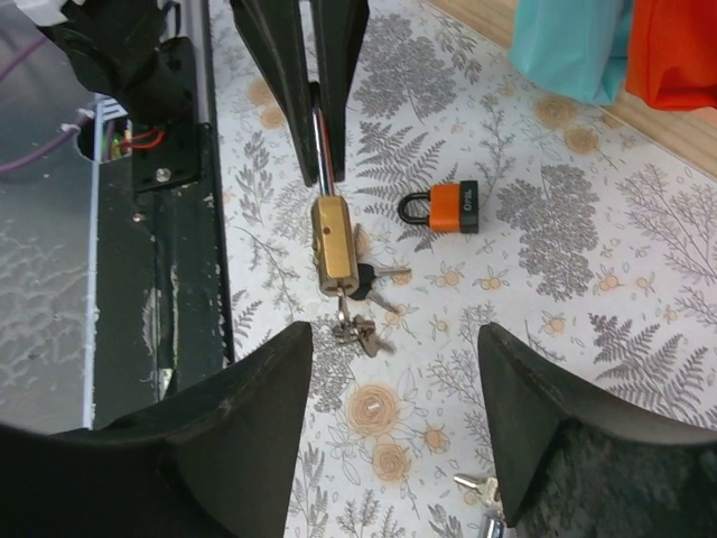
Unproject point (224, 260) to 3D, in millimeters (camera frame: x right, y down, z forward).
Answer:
(-124, -8, 467)

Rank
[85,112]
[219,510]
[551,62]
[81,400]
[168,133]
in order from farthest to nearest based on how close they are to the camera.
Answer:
[85,112], [168,133], [81,400], [551,62], [219,510]

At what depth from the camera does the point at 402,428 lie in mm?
375

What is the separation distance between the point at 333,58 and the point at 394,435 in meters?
0.296

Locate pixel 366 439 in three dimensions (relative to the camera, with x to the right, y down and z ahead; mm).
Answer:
(7, 134, 377)

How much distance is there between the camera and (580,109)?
0.451 metres

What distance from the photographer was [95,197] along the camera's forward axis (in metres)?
0.518

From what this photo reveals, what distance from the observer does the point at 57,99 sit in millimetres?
586

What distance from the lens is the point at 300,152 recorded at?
0.170 meters

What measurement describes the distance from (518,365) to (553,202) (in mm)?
357

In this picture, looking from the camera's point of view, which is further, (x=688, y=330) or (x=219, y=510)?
(x=688, y=330)

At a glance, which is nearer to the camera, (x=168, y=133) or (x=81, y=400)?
(x=81, y=400)

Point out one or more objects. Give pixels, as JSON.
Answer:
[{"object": "key", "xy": [344, 315]}]

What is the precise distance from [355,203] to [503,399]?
1.192 ft

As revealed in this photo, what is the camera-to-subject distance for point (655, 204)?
40.1 cm

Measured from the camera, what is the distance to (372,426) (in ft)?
1.248

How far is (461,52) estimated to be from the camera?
0.505 m

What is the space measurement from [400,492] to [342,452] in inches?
2.12
